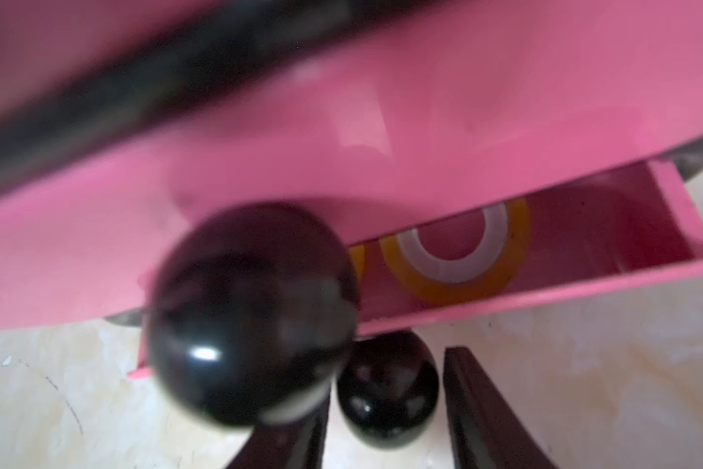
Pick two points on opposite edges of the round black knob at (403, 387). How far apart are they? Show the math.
Physical size ≈ 2.6 cm
Edges: (339, 404), (438, 378)
Apparent size = √((438 - 339)² + (404 - 378)²) = 102 px
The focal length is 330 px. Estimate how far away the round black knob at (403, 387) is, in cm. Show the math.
Distance from the camera = focal length × physical size / apparent size = 330 × 2.6 / 102 = 8.4 cm
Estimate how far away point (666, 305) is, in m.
0.110
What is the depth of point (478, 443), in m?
0.072
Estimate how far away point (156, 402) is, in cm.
16.3
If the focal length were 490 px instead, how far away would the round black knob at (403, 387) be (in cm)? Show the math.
Distance from the camera = focal length × physical size / apparent size = 490 × 2.6 / 102 = 12.5 cm
